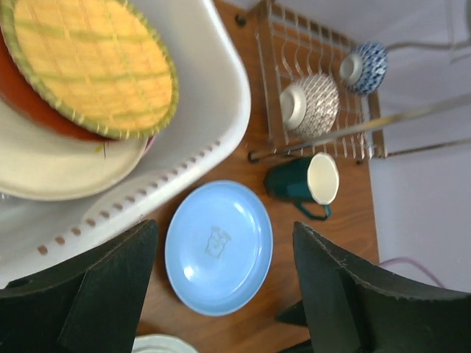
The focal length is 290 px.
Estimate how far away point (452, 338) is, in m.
0.044
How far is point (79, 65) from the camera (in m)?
0.273
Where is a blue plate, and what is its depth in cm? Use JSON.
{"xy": [219, 235], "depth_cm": 45.6}
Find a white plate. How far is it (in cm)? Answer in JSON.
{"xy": [46, 165], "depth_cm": 27.7}
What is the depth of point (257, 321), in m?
0.498
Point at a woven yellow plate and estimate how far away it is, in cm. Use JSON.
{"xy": [93, 58], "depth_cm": 28.8}
